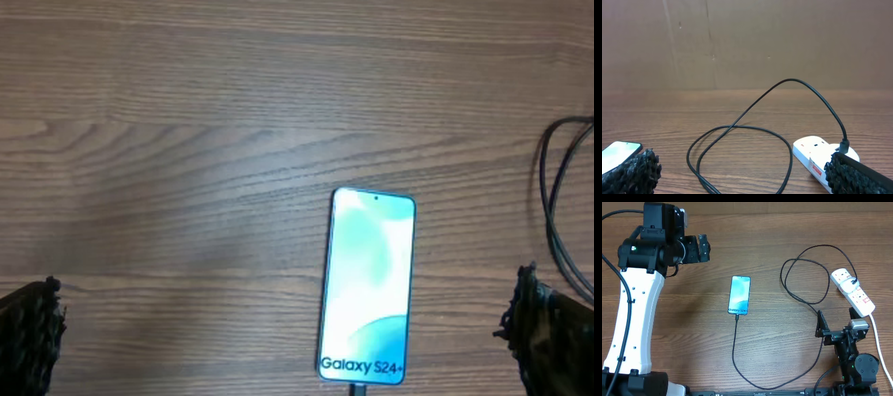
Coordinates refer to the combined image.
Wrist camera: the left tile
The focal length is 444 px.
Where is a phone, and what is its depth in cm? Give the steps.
Position in the image: (369, 285)
Endpoints: (321, 289), (411, 295)
Size in the image = √((411 - 321)² + (295 - 289)²) = 90 px
Real size ≈ 7.8 cm
Distance from the camera = focal length · real size / size in the image = 444 · 7.8 / 90 = 38.5 cm
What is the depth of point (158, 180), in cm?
36.8
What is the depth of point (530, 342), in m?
0.09
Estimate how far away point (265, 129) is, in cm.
38.9
